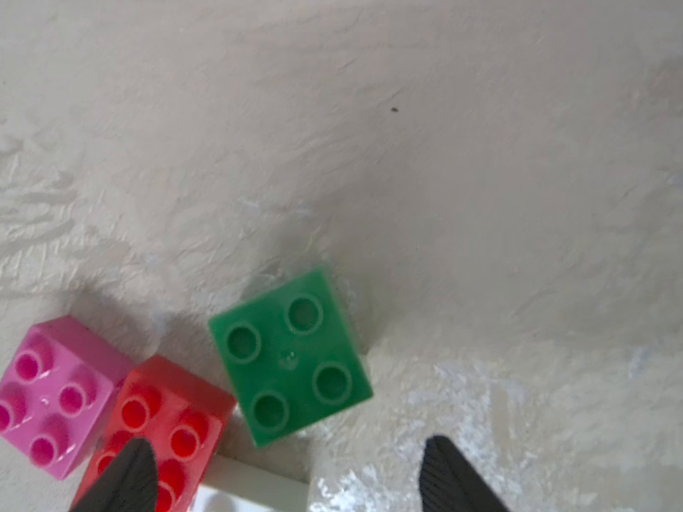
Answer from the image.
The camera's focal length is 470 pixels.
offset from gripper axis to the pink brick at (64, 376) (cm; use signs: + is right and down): [-6.8, 2.0]
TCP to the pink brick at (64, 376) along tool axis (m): 0.043
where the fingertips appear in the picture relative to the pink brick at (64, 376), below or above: below
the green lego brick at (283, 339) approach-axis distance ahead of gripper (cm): 2.8
